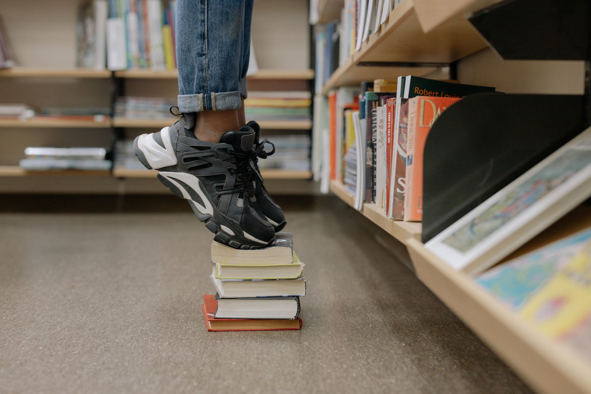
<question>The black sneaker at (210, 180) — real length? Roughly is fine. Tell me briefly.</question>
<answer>I'd put the black sneaker at (210, 180) at 286 millimeters.</answer>
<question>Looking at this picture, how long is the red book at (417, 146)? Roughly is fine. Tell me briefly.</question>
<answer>I make the red book at (417, 146) about 217 millimeters.</answer>
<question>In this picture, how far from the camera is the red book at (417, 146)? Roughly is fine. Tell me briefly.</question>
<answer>It's 977 millimeters away.</answer>
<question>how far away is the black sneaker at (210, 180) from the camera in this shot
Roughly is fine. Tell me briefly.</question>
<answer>Around 1036 millimeters.</answer>
